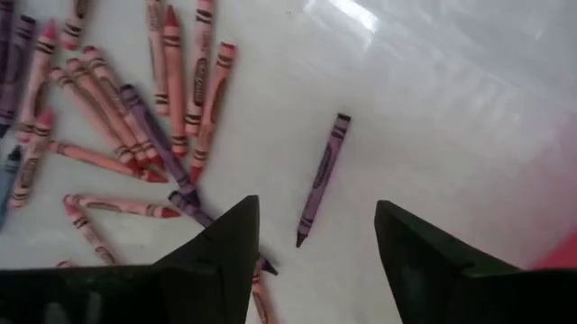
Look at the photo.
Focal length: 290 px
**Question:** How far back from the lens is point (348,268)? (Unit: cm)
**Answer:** 19.0 cm

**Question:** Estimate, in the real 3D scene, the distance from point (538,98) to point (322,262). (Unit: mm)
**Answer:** 151 mm

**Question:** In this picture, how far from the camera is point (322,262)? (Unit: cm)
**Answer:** 19.2 cm

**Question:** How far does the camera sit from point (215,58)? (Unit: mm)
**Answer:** 176 mm

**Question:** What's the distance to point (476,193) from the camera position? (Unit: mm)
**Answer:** 163 mm

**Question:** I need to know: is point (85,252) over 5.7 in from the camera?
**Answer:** Yes

